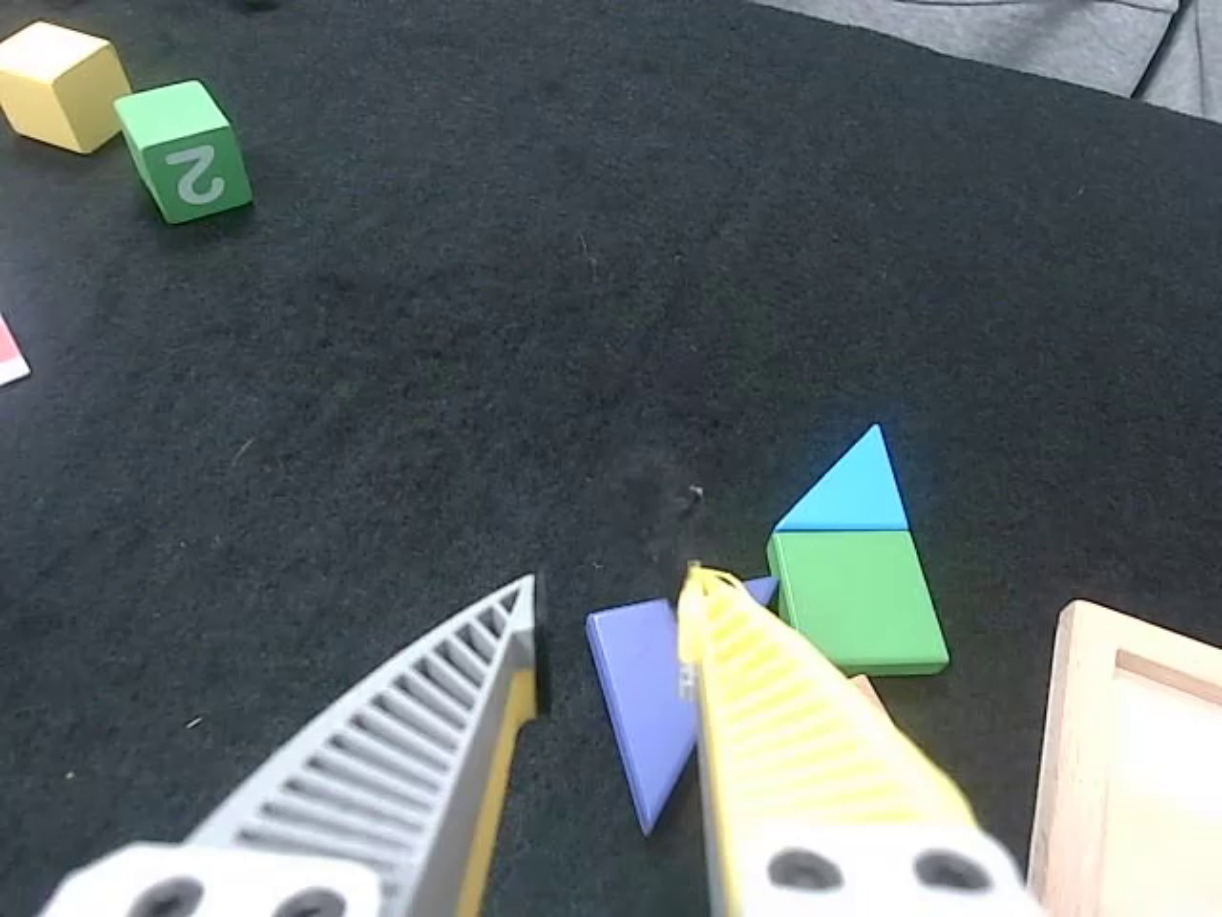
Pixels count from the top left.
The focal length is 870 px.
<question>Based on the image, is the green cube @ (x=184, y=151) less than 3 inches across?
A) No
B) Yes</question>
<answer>B</answer>
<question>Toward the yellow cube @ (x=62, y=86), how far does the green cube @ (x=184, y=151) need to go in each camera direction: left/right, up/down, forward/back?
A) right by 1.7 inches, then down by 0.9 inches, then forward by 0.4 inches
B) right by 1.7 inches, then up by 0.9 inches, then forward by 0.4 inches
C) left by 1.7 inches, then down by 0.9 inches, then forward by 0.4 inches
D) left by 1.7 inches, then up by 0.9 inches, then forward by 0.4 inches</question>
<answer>D</answer>
